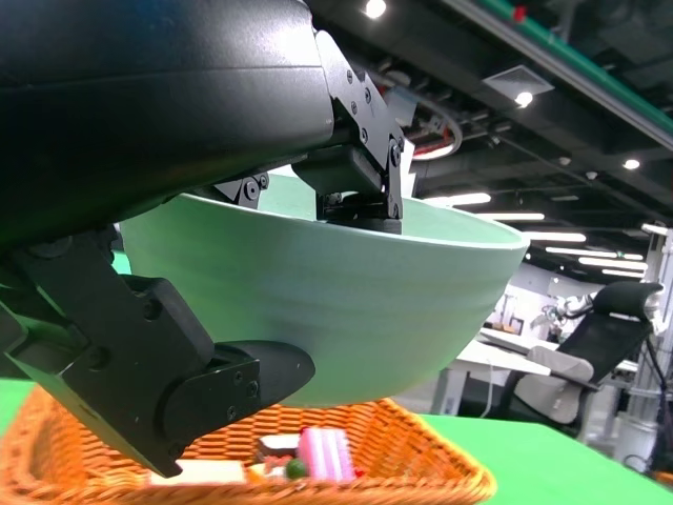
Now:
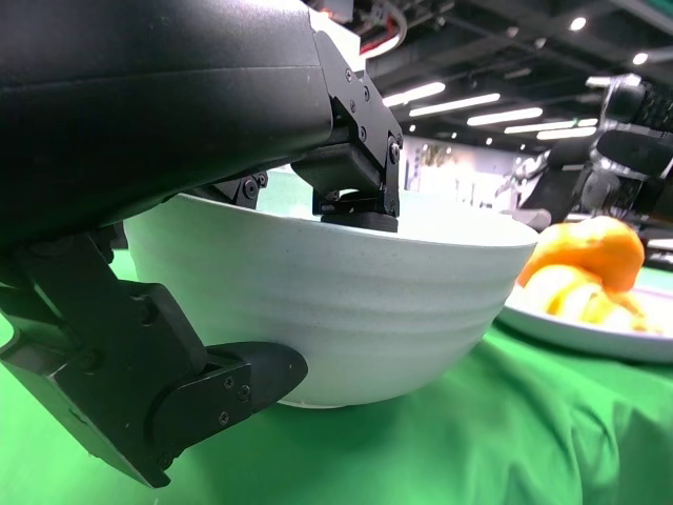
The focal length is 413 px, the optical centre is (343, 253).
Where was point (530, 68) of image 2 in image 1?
[578, 196]
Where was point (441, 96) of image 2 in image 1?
[486, 206]
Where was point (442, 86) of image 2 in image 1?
[488, 197]
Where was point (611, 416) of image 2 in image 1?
out of view
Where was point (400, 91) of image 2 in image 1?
[446, 194]
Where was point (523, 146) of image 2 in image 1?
[562, 268]
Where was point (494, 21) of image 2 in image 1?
[548, 148]
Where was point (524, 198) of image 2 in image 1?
[563, 337]
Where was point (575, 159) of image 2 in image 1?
[625, 308]
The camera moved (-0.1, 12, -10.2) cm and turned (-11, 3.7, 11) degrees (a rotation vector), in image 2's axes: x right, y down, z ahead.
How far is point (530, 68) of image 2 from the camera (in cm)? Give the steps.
Same point in image 1: (578, 196)
Lens distortion: small
With the camera's turn undone = (578, 196) rotated by (11, -3.7, -11) degrees = (533, 72)
Shift in y = 72 − 68 = 4 px, too small to triangulate
Depth ≈ 524.7 cm
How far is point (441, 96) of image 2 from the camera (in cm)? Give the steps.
Same point in image 1: (486, 206)
Lens distortion: small
With the camera's turn undone = (486, 206) rotated by (11, -3.7, -11) degrees = (443, 100)
Shift in y = 100 − 96 = 4 px, too small to triangulate
Depth ≈ 574.1 cm
